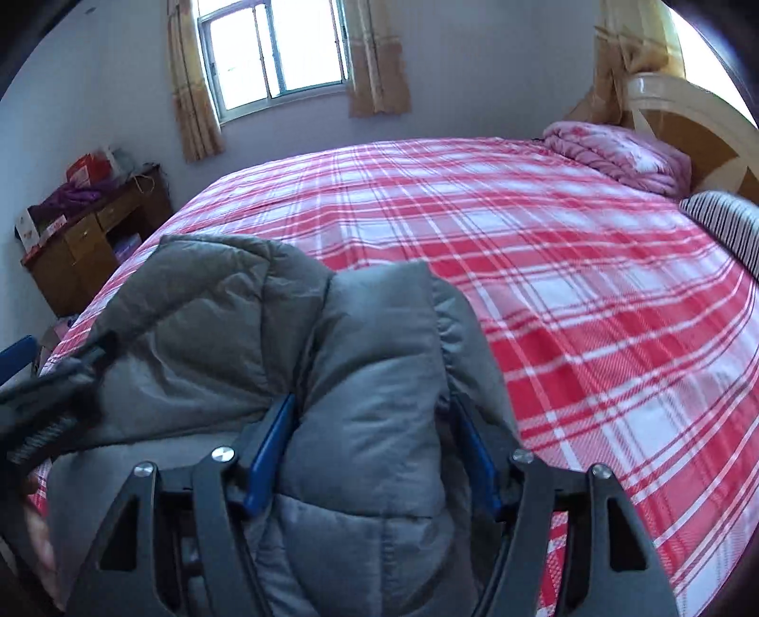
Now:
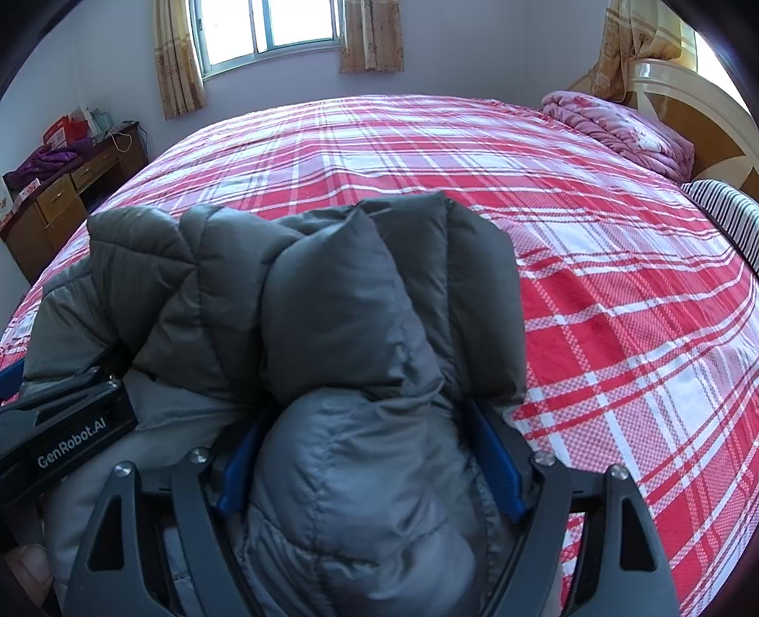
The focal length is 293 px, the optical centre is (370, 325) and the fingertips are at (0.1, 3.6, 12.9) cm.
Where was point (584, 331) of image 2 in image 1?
[550, 379]
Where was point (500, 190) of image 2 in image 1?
[493, 252]
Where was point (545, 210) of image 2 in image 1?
[531, 268]
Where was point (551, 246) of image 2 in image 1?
[531, 305]
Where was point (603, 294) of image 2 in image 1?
[574, 343]
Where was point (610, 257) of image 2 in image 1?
[587, 307]
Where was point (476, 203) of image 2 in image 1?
[470, 271]
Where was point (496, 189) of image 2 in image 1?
[489, 252]
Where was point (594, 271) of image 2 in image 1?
[569, 323]
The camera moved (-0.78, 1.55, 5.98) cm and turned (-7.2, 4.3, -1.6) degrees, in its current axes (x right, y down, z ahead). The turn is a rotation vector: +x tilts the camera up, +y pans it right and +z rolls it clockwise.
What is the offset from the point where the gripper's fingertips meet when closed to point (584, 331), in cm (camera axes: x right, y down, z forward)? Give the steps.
In image 1: (550, 379)
Lens distortion: too large to triangulate
Depth: about 13.9 cm
Right of the camera: about 12.7 cm
Down from the camera: about 0.4 cm
From the fingertips = (right, down, depth) - fingertips = (12.7, 0.4, 13.9) - (0.1, 3.6, 12.9) = (12.6, -3.2, 1.0) cm
Between the fingers? no
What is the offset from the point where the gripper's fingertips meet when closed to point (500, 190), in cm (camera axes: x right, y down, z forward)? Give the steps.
In image 1: (493, 252)
Lens distortion: too large to triangulate
Depth: about 24.9 cm
Right of the camera: about 13.0 cm
Down from the camera: about -13.5 cm
From the fingertips = (right, down, depth) - fingertips = (13.0, -13.5, 24.9) - (0.1, 3.6, 12.9) = (12.9, -17.1, 12.0) cm
Between the fingers? no
